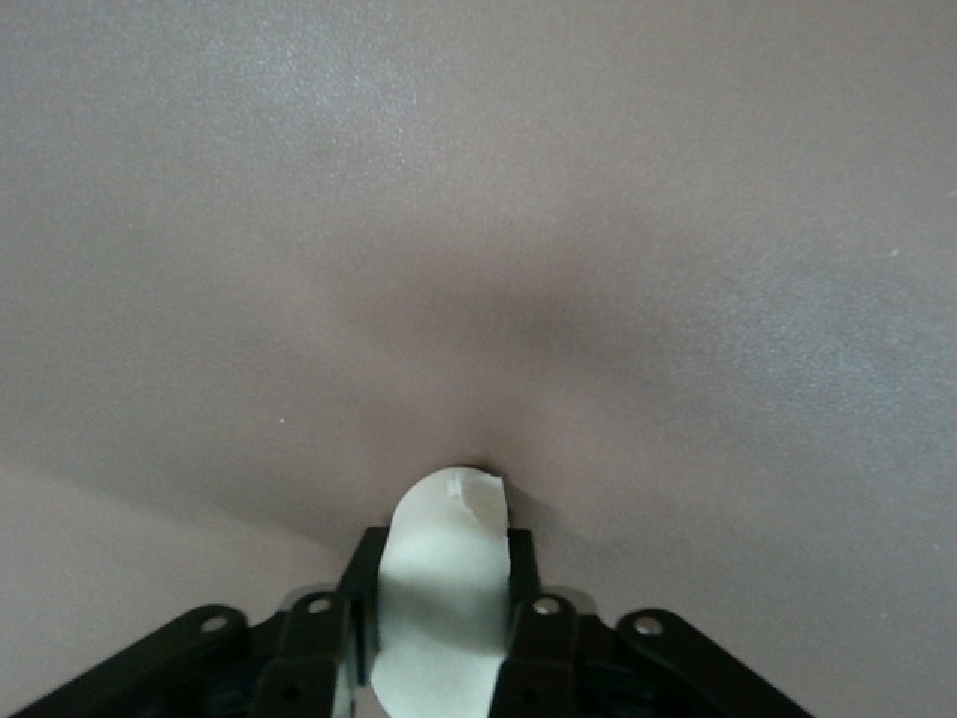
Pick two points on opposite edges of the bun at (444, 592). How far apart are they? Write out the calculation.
True size ≈ 3.0 cm
Edges: (377, 590), (507, 595)
Size in pixels = √((507 − 377)² + (595 − 590)²) = 130 px
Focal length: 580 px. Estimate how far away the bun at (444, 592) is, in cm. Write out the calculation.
Depth = focal length × true size ÷ size in pixels = 580 × 3.0 ÷ 130 = 13.4 cm
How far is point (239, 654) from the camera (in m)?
0.108
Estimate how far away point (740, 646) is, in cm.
17.2
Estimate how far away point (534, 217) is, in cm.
14.0
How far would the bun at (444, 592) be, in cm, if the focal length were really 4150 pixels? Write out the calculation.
Depth = focal length × true size ÷ size in pixels = 4150 × 3.0 ÷ 130 = 95.8 cm
